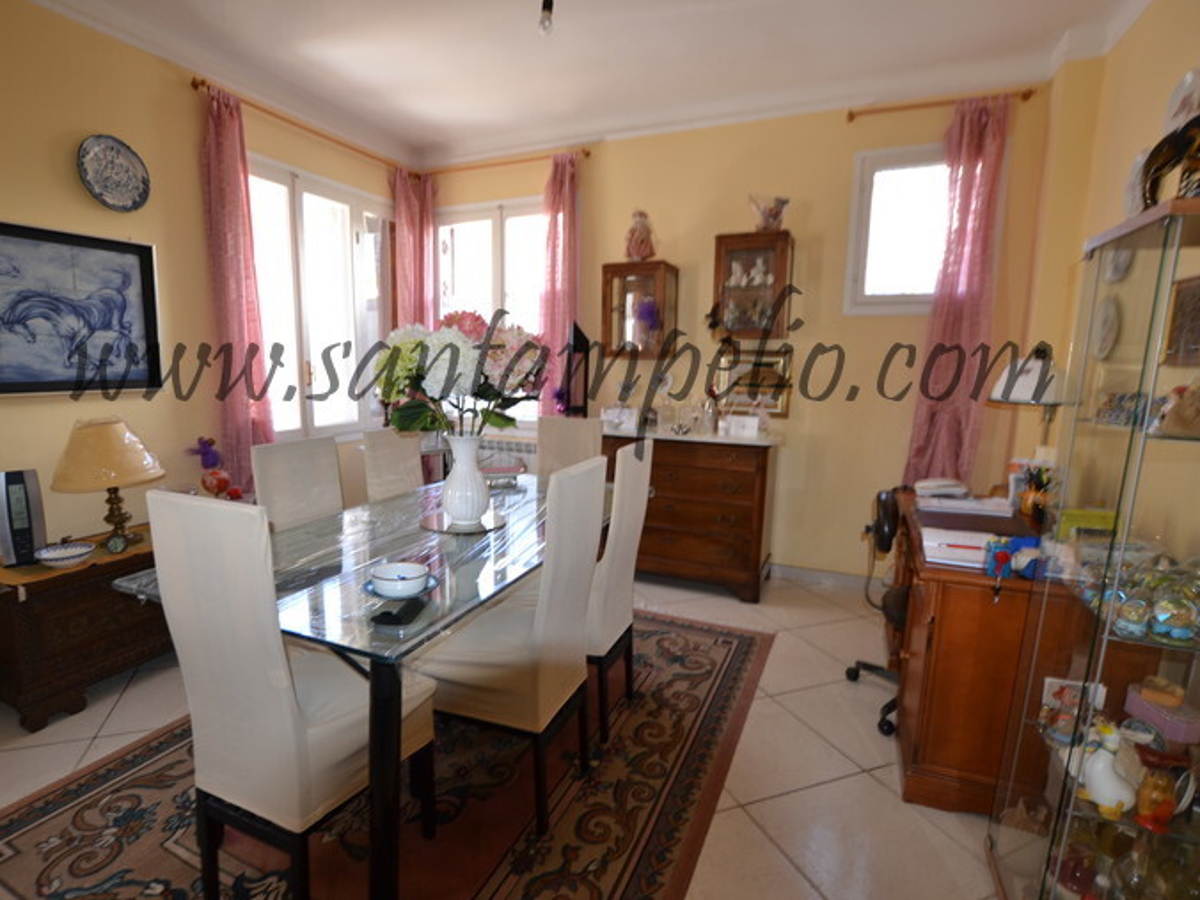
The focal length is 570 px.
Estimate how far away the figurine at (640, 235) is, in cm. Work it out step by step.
Edges: (640, 209), (640, 261)
Physical size ≈ 31.3 cm
Size in the image = 261 − 209 = 52 px
Distance = focal length × physical size / size in the image = 570 × 31.3 / 52 = 343.1 cm
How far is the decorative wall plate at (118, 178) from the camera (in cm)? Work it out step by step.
Edges: (113, 135), (113, 211)
Physical size ≈ 34.4 cm
Size in the image = 211 − 135 = 76 px
Distance = focal length × physical size / size in the image = 570 × 34.4 / 76 = 258.0 cm
